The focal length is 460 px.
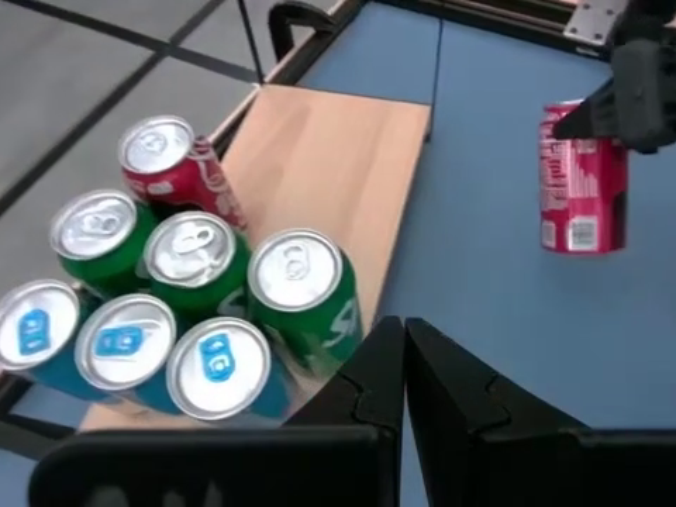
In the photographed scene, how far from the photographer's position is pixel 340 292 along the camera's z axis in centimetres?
26.7

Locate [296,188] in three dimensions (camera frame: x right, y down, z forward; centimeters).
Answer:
(-4.1, -6.5, 45.8)

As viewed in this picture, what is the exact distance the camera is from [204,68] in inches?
73.88

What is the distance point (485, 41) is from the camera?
590 mm

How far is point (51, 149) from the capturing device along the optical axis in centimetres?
175.6

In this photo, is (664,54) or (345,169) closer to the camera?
(664,54)

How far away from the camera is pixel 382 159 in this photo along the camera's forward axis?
46.6 cm

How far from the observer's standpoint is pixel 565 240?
32.5 centimetres

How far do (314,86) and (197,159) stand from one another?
0.978 ft

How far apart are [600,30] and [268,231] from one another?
48.3 cm

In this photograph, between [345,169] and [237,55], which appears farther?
[237,55]

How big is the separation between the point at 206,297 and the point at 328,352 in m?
0.087

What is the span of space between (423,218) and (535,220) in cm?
11.4

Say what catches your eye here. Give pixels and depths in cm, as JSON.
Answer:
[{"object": "green can", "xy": [306, 296], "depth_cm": 26.2}]

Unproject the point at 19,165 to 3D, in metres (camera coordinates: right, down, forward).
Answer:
(-1.183, -0.327, 1.736)

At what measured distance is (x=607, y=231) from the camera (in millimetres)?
313

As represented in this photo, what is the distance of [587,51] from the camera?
0.551 m

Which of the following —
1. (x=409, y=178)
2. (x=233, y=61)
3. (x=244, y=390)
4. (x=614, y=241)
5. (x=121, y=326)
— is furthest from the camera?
(x=233, y=61)
